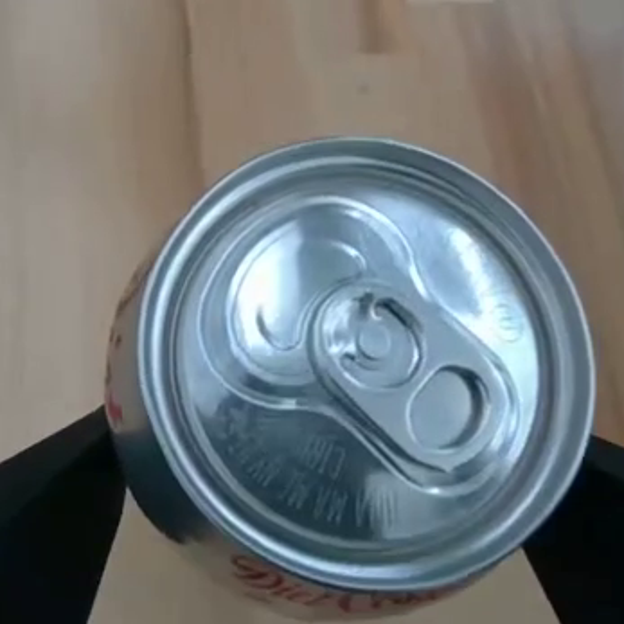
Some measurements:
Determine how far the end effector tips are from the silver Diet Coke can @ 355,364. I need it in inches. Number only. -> 1.6
